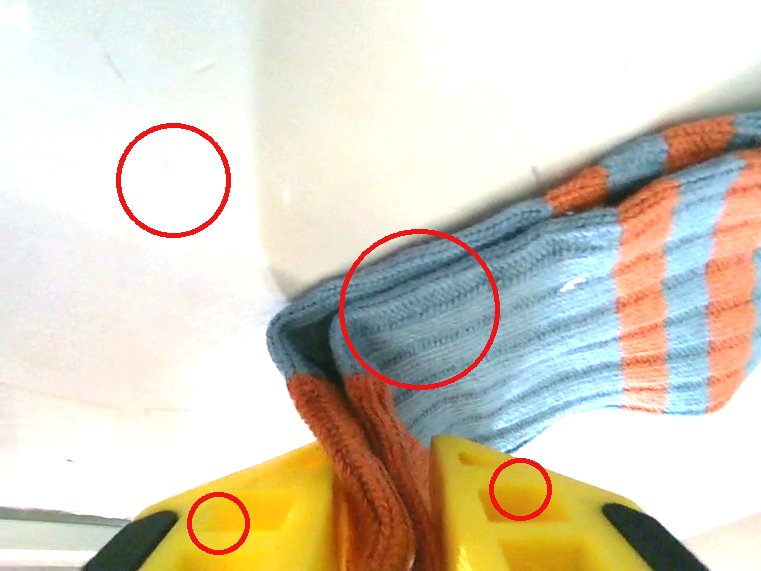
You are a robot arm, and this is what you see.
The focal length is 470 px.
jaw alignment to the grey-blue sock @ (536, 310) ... 2.9 centimetres to the right, 2.7 centimetres up
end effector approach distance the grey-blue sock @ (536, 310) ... 1.3 centimetres
